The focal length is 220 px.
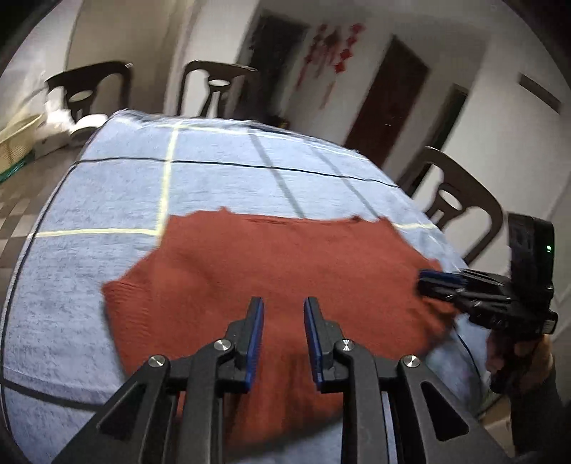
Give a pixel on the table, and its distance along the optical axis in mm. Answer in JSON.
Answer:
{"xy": [106, 199], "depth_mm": 186}

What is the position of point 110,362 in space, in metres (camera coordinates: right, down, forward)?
(-0.111, 0.076, 0.094)

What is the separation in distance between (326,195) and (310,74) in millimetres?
3186

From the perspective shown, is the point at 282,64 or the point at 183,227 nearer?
the point at 183,227

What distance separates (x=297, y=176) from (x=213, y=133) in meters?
0.20

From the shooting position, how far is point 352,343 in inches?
3.12

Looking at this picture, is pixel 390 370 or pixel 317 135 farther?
pixel 317 135

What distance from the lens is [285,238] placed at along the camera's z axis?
8.77 inches

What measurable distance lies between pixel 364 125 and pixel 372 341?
2.74 m

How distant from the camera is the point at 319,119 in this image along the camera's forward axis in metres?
2.44

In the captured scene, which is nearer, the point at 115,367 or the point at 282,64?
the point at 115,367

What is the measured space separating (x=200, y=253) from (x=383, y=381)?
15.6 cm

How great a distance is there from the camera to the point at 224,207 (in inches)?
9.08

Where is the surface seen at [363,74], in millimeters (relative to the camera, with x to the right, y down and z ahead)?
(898, -1902, 1764)

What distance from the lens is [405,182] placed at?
66.1cm

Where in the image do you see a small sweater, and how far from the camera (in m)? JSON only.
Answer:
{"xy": [271, 281], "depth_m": 0.171}

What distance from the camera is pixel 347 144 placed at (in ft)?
7.75

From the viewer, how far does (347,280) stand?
0.650ft

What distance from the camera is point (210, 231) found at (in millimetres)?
193
